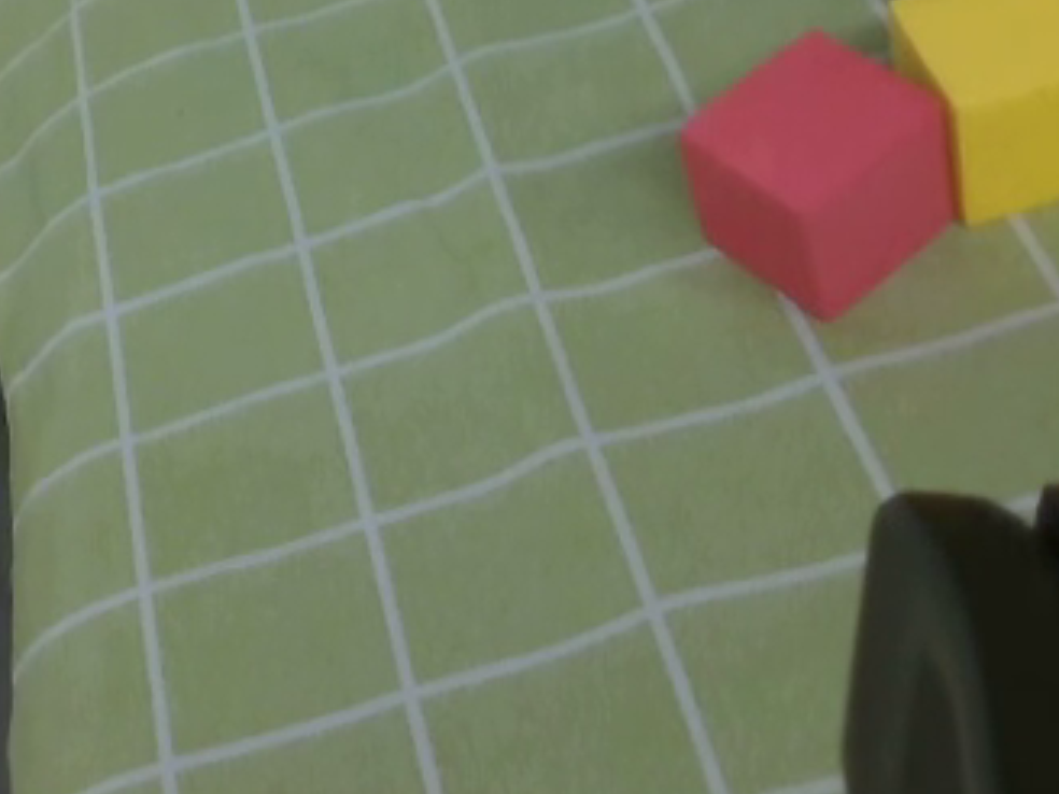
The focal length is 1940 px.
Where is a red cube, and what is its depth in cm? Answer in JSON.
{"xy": [818, 166], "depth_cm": 41.1}
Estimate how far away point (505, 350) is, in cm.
45.0
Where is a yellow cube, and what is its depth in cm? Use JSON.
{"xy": [1018, 50], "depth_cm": 41.6}
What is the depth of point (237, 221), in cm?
50.9
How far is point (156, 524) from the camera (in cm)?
44.6
